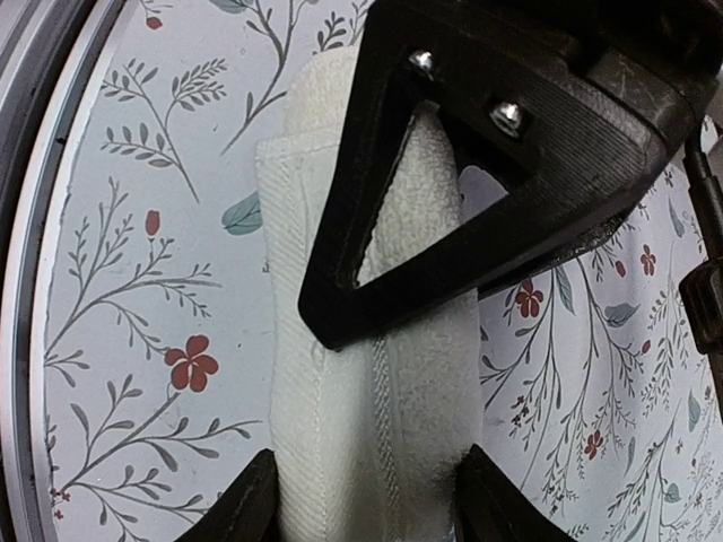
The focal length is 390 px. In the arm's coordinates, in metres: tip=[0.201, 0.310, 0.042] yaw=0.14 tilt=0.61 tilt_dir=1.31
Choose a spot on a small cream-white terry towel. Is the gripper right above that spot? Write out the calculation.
Small cream-white terry towel: at (375, 418)
Where the gripper would land: (368, 465)
Gap right in the image ≈ -0.002 m
Gap up in the image ≈ 0.017 m
Image right, in the arm's axes = (cos(yaw), sin(yaw)) = (cos(0.14), sin(0.14)) = (0.990, 0.140)
Image up, in the arm's axes = (-sin(yaw), cos(yaw)) = (-0.140, 0.990)
Move = gap right × image right + gap up × image up = -0.002 × (0.990, 0.140) + 0.017 × (-0.140, 0.990) = (-0.004, 0.017) m
Goal = tip + move = (0.201, 0.310) + (-0.004, 0.017) = (0.197, 0.327) m
Length of the move = √((-0.004)² + 0.017²) = 0.017 m
Lined up (within 0.02 m)? 0.017 < 0.02, so yes
